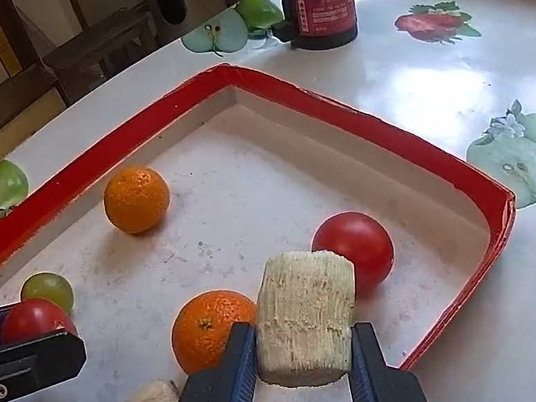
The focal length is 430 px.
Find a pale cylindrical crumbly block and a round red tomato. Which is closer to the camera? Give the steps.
Pale cylindrical crumbly block: pixel (305, 299), depth ~ 11.7 cm
Round red tomato: pixel (350, 234), depth ~ 16.1 cm
Depths: 11.7 < 16.1
Closer to the camera: pale cylindrical crumbly block
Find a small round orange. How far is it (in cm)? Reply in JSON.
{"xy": [135, 196], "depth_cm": 20.1}
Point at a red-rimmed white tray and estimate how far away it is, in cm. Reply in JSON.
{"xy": [259, 159], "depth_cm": 23.8}
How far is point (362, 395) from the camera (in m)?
0.094
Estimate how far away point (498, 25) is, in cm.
31.2
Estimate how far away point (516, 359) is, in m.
0.146
